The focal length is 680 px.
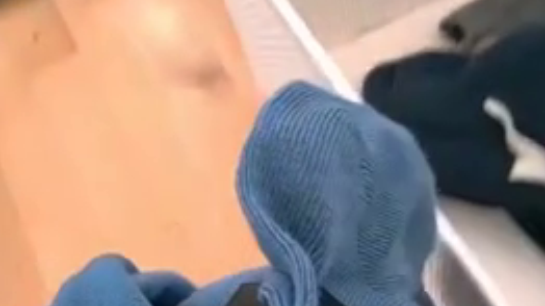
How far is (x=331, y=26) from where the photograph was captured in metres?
0.488

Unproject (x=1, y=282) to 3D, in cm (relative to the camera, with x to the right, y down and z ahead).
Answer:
(-18.6, 8.8, 44.2)

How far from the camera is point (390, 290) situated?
0.384 ft

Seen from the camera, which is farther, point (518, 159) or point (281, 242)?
point (518, 159)

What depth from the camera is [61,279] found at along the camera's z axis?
0.437m

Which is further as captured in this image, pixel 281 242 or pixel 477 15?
pixel 477 15

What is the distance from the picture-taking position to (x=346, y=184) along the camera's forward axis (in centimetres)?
11.3

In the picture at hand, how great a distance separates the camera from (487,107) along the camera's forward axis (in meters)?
0.393

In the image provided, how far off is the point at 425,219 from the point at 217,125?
0.370 metres

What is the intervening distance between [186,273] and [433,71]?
20.0cm

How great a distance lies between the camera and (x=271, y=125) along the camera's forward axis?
0.116 meters

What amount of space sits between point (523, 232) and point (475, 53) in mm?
125

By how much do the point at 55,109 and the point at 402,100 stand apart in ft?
0.872

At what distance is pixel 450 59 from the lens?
438 millimetres

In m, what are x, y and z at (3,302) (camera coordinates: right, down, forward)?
(-0.181, 0.100, 0.433)

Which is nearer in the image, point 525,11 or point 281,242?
point 281,242

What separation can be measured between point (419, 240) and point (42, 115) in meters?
0.443

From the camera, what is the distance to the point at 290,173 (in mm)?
111

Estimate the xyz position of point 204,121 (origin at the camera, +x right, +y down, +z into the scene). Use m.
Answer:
(-0.050, -0.022, 0.490)

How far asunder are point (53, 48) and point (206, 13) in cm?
13.1

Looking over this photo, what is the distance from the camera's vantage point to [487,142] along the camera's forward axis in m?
0.390
